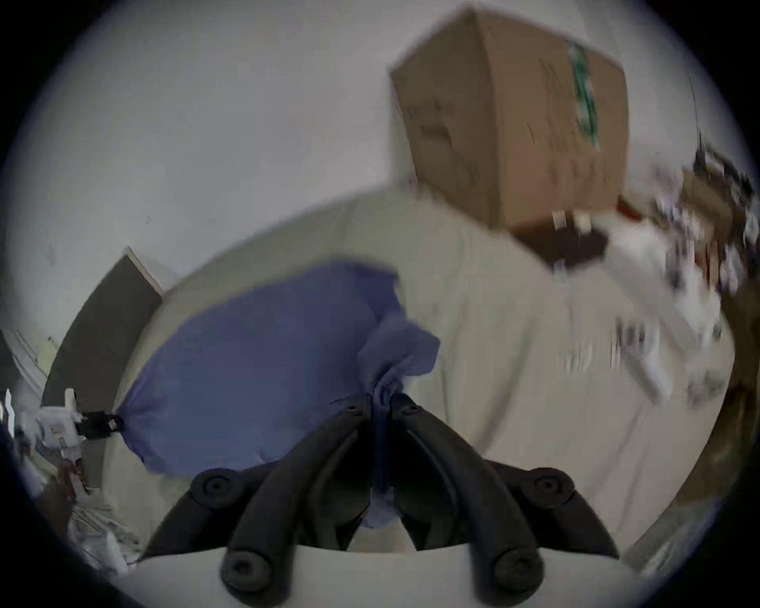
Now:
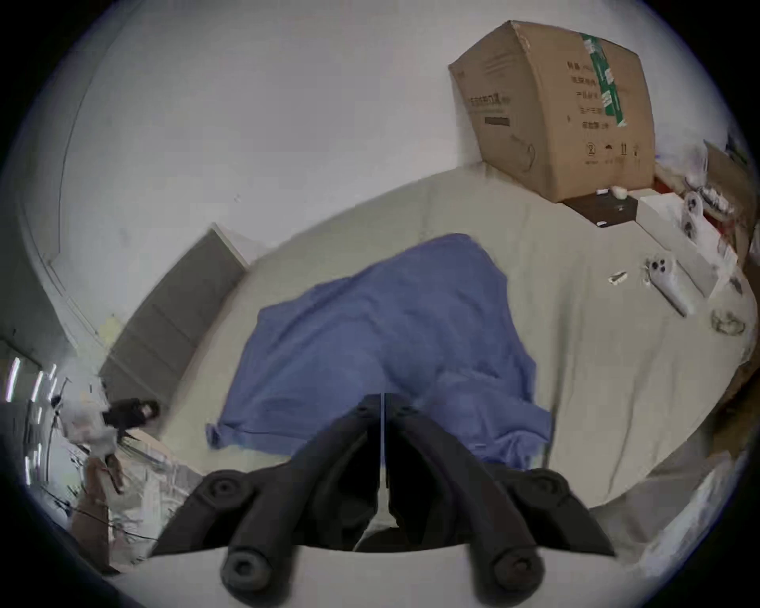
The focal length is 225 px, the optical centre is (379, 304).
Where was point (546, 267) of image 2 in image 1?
[477, 352]
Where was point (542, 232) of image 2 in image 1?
[478, 285]
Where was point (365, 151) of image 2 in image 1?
[281, 165]
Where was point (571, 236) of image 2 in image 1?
[519, 293]
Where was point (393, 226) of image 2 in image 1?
[293, 264]
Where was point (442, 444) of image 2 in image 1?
on the gripper
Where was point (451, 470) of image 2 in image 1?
on the gripper
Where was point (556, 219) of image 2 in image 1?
[500, 263]
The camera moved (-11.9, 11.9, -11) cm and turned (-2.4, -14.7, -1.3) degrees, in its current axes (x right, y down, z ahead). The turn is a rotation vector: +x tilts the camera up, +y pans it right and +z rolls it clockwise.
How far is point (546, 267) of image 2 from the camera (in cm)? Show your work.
Same point in image 1: (477, 352)
Lens distortion: too large to triangulate
Depth by eye ≈ 33.0 cm
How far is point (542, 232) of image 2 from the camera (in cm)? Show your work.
Same point in image 1: (478, 285)
Lens distortion: too large to triangulate
Depth by eye ≈ 39.2 cm
